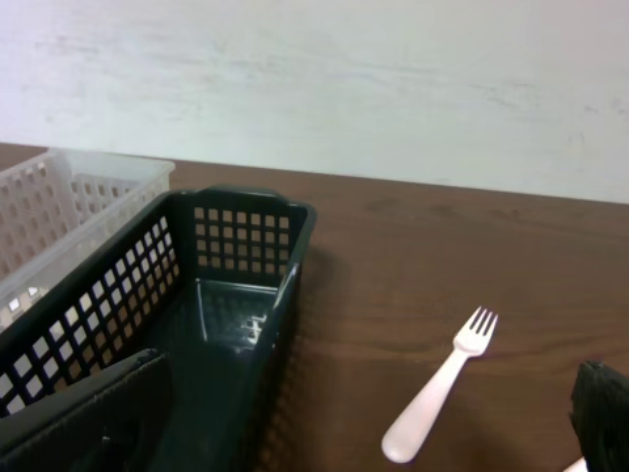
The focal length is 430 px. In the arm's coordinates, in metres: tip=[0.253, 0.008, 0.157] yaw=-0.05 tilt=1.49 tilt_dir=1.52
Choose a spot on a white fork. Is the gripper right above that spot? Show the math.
White fork: pixel (404, 438)
Spot straight below the gripper: below the image
Gap right in the image ≈ 0.027 m
Gap up in the image ≈ 0.105 m
Image right, in the arm's axes = (cos(yaw), sin(yaw)) = (cos(-0.05), sin(-0.05)) = (0.999, -0.050)
Image up, in the arm's axes = (-sin(yaw), cos(yaw)) = (0.050, 0.999)
Move = gap right × image right + gap up × image up = 0.027 × (0.999, -0.050) + 0.105 × (0.050, 0.999) = (0.032, 0.104) m
Goal = tip + move = (0.253, 0.008) + (0.032, 0.104) = (0.285, 0.112) m
Distance to move = √(0.032² + 0.104²) = 0.109 m
Lined up (within 0.02 m)? 0.109 ≥ 0.02, so no
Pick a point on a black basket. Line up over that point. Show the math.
Black basket: pixel (185, 289)
Spot straight below the gripper: below the image
Gap right in the image ≈ -0.157 m
Gap up in the image ≈ 0.230 m
Image right, in the arm's axes = (cos(yaw), sin(yaw)) = (cos(-0.05), sin(-0.05)) = (0.999, -0.050)
Image up, in the arm's axes = (-sin(yaw), cos(yaw)) = (0.050, 0.999)
Move = gap right × image right + gap up × image up = -0.157 × (0.999, -0.050) + 0.230 × (0.050, 0.999) = (-0.145, 0.238) m
Goal = tip + move = (0.253, 0.008) + (-0.145, 0.238) = (0.108, 0.246) m
Distance to move = √((-0.145)² + 0.238²) = 0.279 m
Lined up already (within 0.02 m)? 0.279 ≥ 0.02, so no
